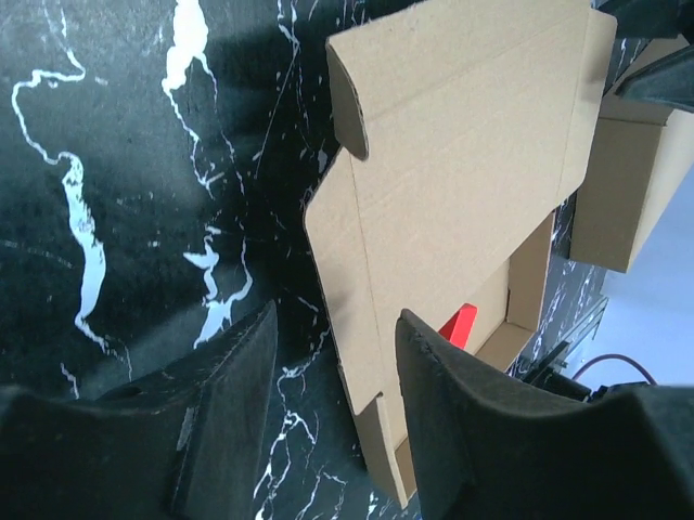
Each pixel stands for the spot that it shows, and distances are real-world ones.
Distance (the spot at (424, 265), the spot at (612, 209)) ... 12.9 in
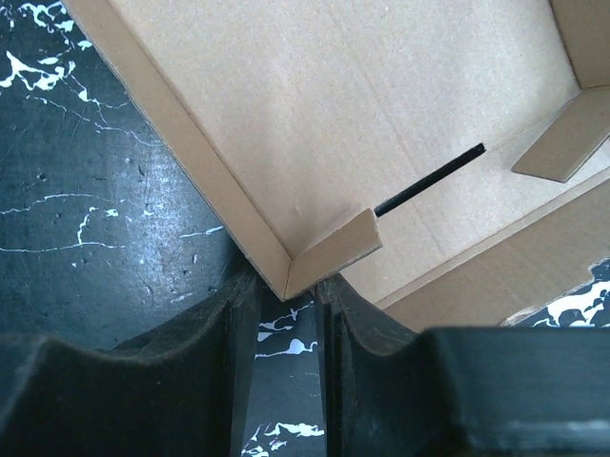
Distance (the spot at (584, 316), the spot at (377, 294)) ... 4.1 in
